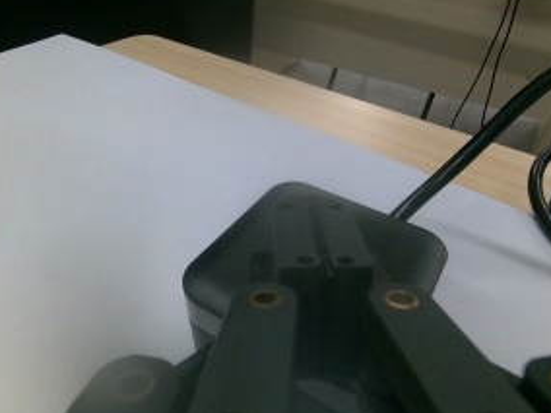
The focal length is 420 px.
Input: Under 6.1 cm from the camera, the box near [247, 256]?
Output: no
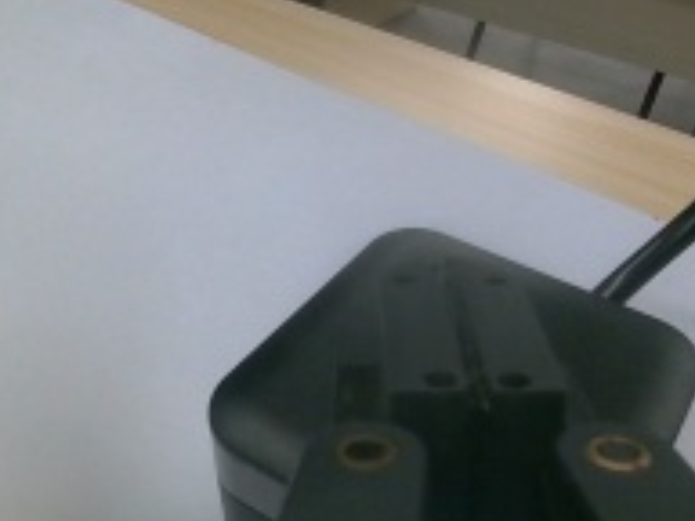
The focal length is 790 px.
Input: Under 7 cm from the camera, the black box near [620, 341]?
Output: no
